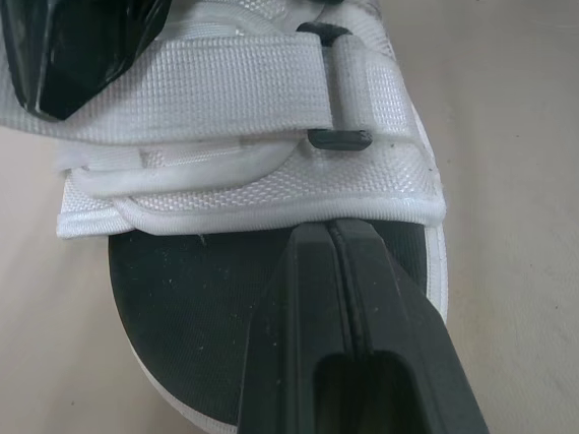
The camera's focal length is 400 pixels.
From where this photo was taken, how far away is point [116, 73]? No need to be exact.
0.08 m
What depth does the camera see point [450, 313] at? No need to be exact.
0.11 m
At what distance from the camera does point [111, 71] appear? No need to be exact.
0.08 m
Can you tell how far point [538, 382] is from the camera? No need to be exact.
0.09 m
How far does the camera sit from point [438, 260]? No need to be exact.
0.10 m
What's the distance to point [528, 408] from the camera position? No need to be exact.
0.09 m
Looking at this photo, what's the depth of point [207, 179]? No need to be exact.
0.09 m
